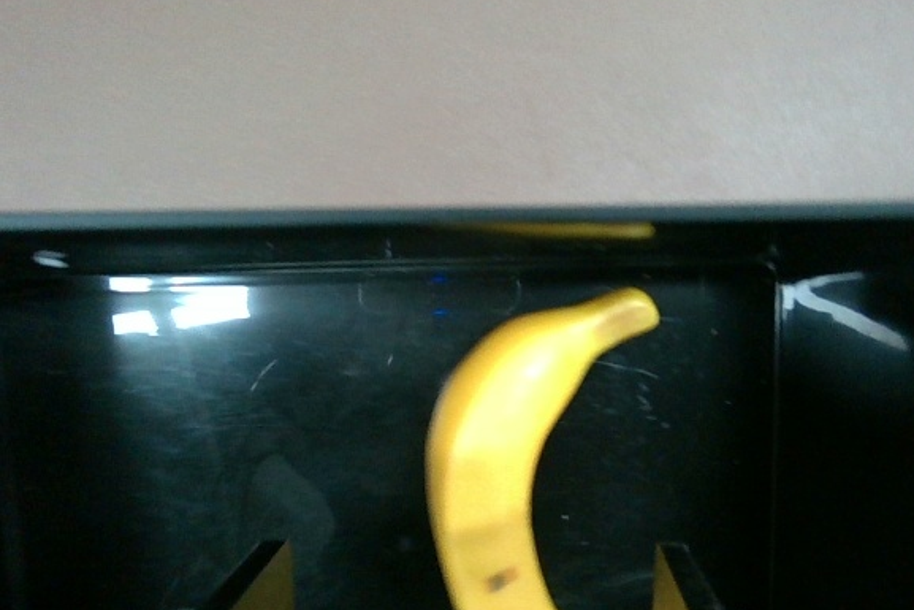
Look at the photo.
Per the wrist feed, pointing the jaws at the banana at column 504, row 396 needs a move up.
Compared with the fingertips, the banana at column 504, row 396 sits off to the side by 0.8 cm to the right.
The approach depth from the fingertips to the banana at column 504, row 396 is about 4.4 cm.
